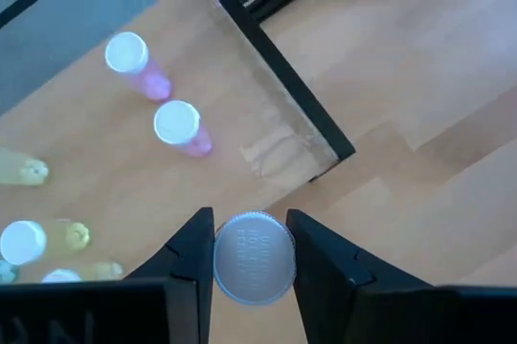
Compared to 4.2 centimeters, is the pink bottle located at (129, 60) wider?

Nope

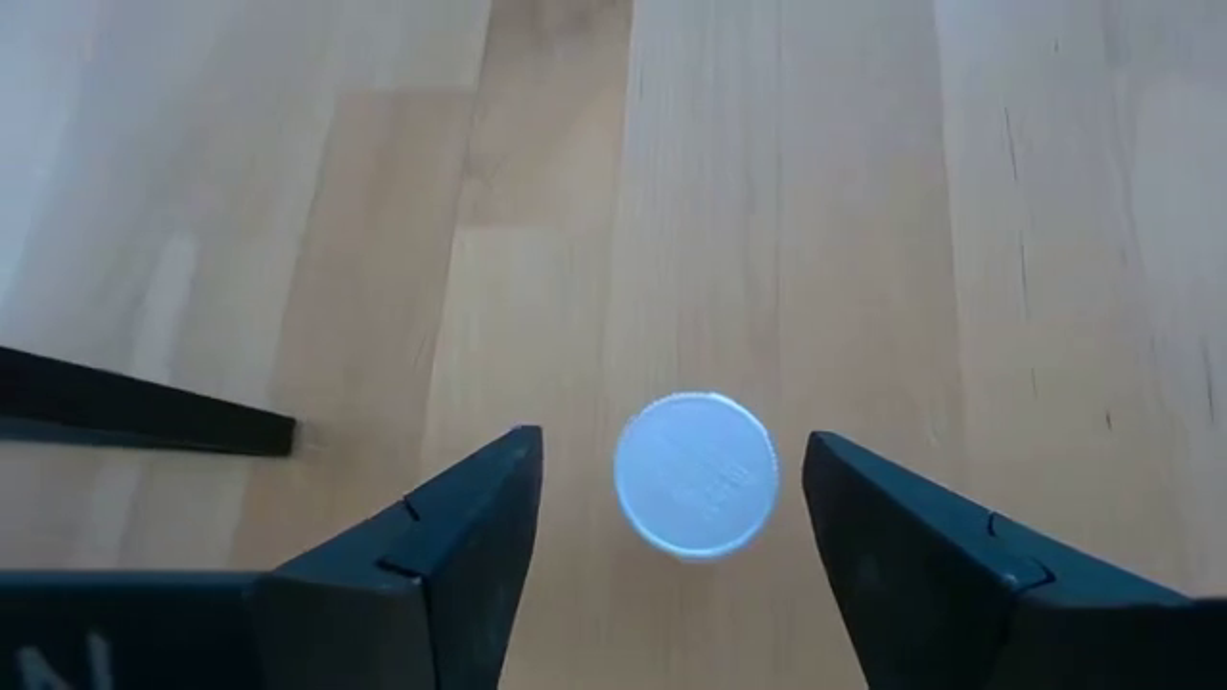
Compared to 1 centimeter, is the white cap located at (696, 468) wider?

Yep

